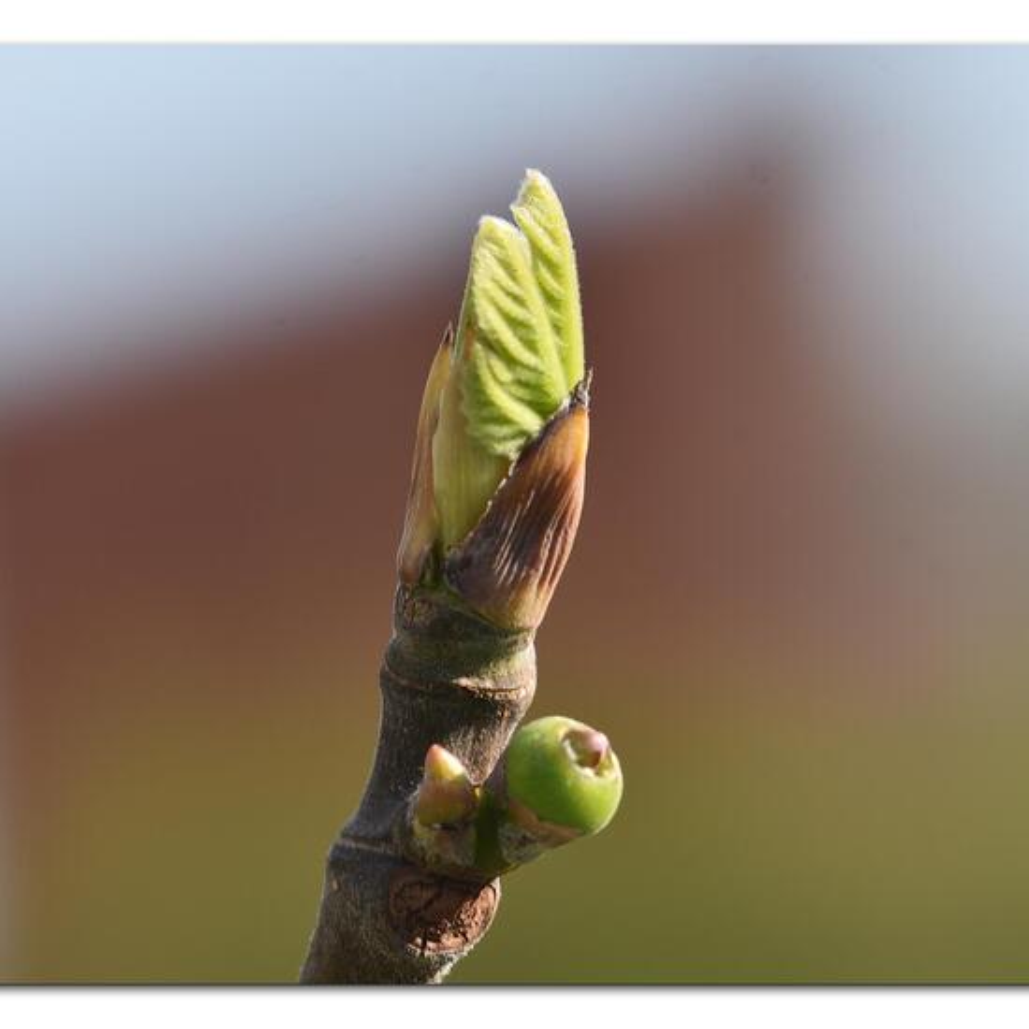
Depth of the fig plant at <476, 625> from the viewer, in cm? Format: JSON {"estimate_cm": 17.1}
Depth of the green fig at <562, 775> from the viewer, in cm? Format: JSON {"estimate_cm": 16.6}
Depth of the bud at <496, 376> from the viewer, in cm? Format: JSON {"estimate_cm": 16.3}
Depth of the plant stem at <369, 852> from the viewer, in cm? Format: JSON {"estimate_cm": 17.3}
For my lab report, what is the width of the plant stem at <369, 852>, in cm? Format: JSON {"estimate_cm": 1.3}
